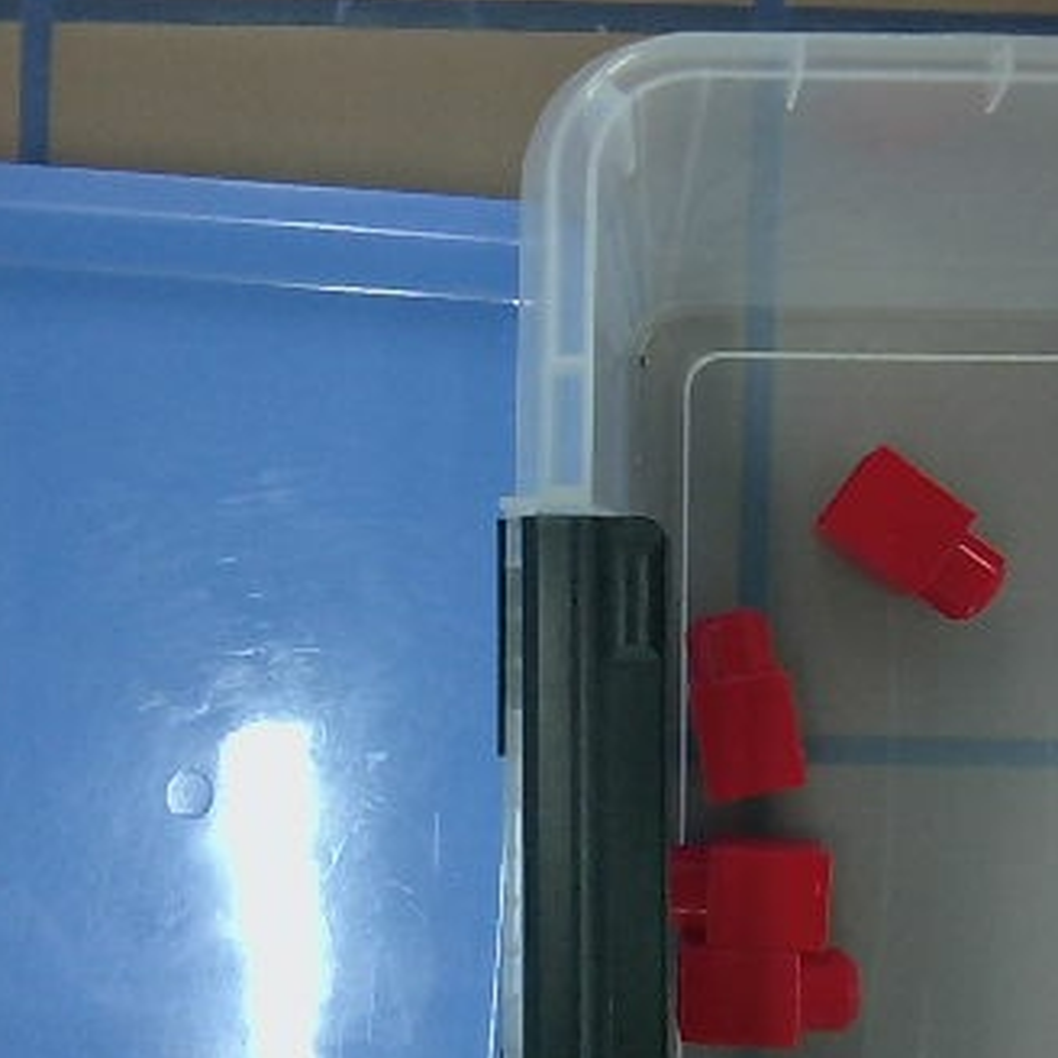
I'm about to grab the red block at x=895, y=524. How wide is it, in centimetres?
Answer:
That'd be about 3.2cm.
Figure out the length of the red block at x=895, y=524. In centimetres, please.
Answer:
It comes to about 5.7cm.
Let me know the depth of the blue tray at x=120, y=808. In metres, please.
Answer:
I'd say 0.500m.
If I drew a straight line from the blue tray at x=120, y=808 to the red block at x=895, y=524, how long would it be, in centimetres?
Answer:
Looks like 26.9cm.
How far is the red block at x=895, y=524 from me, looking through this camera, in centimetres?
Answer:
It's roughly 46.3cm from the lens.
